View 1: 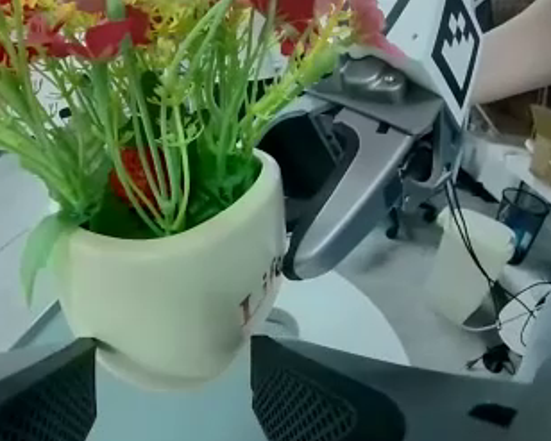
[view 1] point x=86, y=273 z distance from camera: 7.3 cm
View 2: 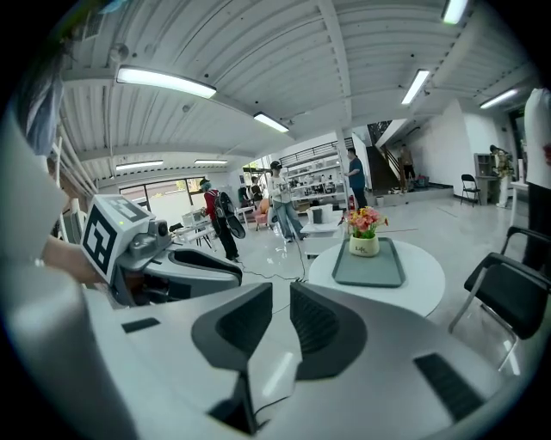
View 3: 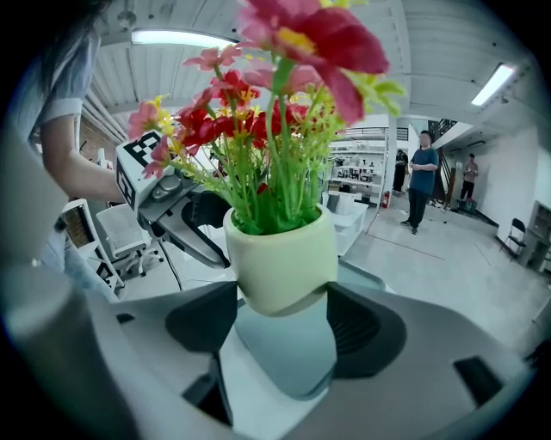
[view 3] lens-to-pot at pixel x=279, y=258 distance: 6.8 cm
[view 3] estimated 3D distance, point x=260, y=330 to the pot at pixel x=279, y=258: 26.0 cm
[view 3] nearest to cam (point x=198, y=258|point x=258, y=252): point x=258, y=252
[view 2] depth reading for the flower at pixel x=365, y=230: 42.7 cm
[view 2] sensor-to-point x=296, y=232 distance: 245.1 cm
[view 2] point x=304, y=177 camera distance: 397.1 cm
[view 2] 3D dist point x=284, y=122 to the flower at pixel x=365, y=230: 340.6 cm
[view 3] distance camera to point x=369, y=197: 279.8 cm
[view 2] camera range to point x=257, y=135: 337.3 cm
